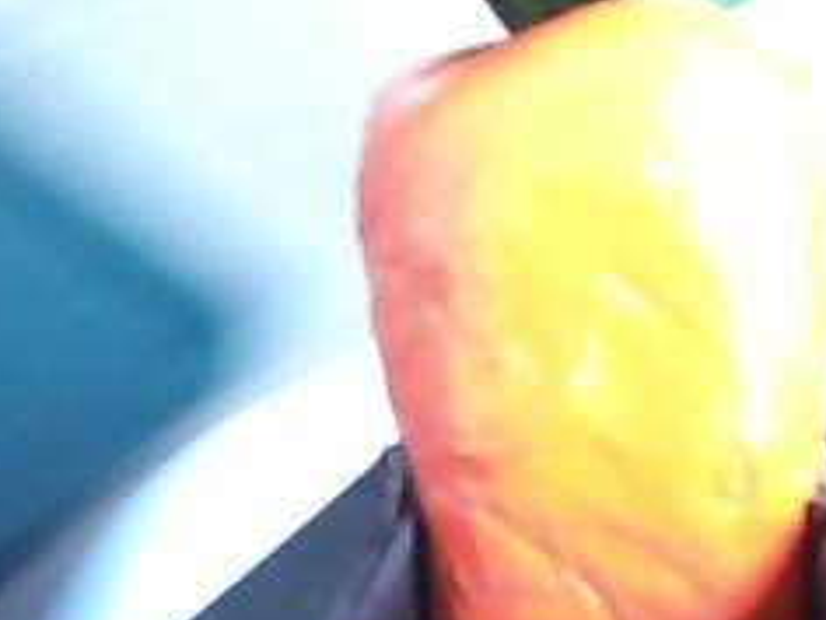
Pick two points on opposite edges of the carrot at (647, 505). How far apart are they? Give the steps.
Physical size ~ 2.7 cm
Endpoints: (433, 536), (818, 481)
Size in the image = sqrt((818 - 433)**2 + (536 - 481)**2) = 389 px
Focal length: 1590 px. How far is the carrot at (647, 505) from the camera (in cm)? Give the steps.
Distance from the camera = focal length * physical size / size in the image = 1590 * 2.7 / 389 = 11.0 cm
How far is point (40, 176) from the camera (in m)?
0.479
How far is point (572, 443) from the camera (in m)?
0.105
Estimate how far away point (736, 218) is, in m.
0.104
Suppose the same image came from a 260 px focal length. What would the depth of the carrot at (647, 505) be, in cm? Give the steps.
Distance from the camera = focal length * physical size / size in the image = 260 * 2.7 / 389 = 1.8 cm
